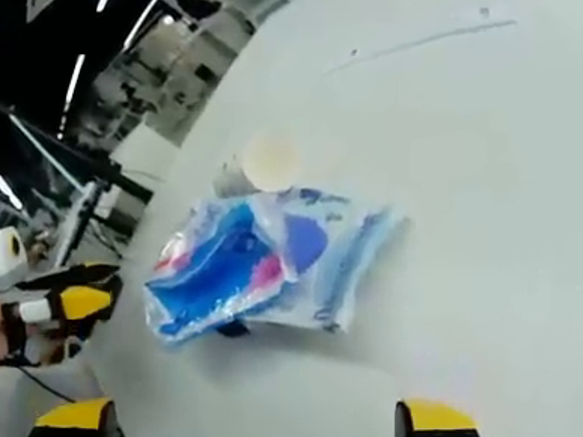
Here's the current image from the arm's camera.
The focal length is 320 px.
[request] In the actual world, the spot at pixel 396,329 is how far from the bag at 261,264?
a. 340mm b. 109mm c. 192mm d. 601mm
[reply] b
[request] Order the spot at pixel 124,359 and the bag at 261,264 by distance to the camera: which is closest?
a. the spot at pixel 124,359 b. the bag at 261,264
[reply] b
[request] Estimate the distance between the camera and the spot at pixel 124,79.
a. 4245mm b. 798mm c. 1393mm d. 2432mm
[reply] a
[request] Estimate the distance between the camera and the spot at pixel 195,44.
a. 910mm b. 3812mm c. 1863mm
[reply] b
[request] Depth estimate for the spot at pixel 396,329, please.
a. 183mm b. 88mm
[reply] a
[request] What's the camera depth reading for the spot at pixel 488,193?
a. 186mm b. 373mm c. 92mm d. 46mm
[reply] a
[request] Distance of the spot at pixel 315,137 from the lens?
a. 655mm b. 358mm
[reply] b
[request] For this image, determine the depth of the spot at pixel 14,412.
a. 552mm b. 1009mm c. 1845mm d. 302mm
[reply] d
